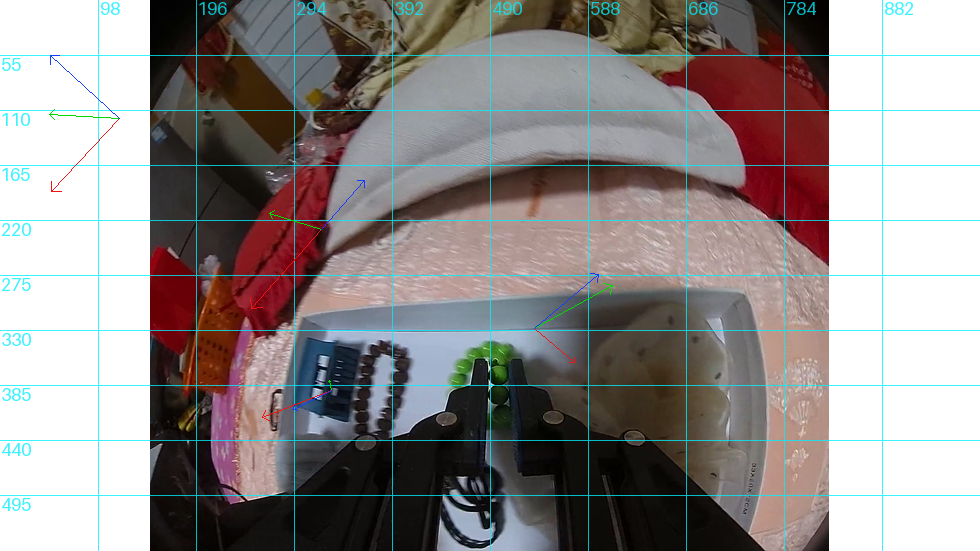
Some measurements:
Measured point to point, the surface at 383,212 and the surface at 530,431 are 0.215 metres apart.
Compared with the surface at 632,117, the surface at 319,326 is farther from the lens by 0.103 metres.
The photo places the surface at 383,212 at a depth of 0.214 metres.
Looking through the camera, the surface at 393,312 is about 0.165 metres away.
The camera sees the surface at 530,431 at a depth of 0.077 metres.
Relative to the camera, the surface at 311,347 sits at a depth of 0.186 metres.
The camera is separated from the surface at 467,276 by 0.187 metres.
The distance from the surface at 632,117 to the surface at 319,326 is 0.313 metres.
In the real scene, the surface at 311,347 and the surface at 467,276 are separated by 0.150 metres, point to point.
